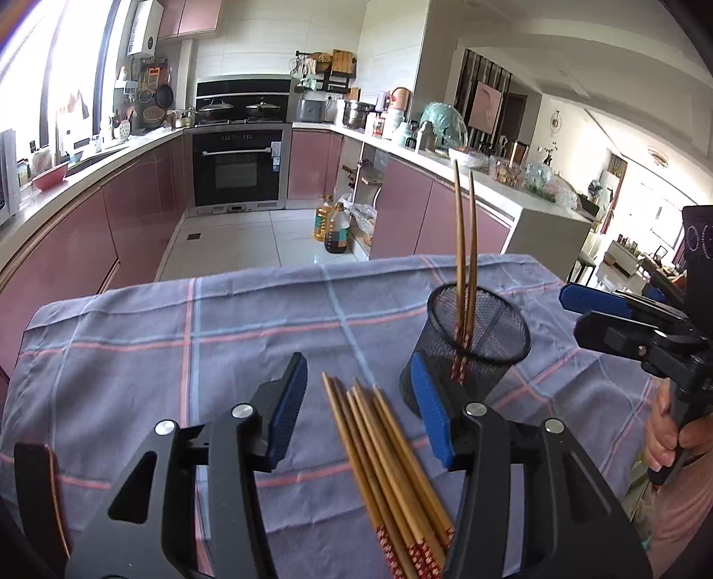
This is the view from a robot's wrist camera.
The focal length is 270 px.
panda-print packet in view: False.
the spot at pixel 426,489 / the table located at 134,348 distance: 296 mm.
